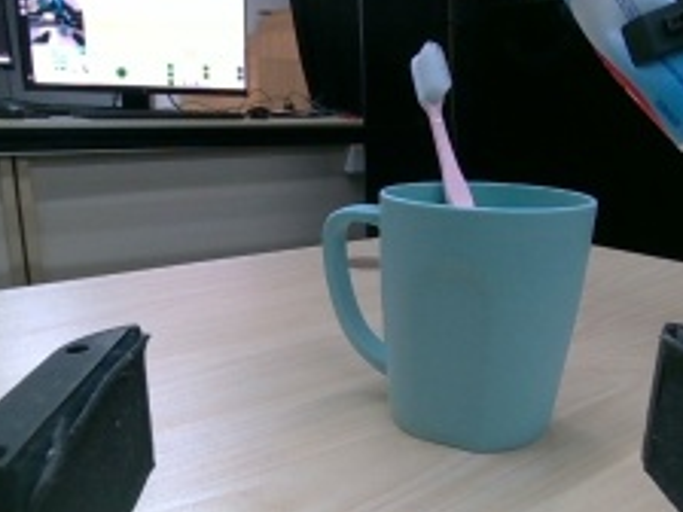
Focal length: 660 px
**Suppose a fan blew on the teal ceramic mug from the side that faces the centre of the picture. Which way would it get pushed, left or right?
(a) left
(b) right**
(b) right

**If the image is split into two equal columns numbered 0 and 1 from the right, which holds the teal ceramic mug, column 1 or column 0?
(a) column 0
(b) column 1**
(a) column 0

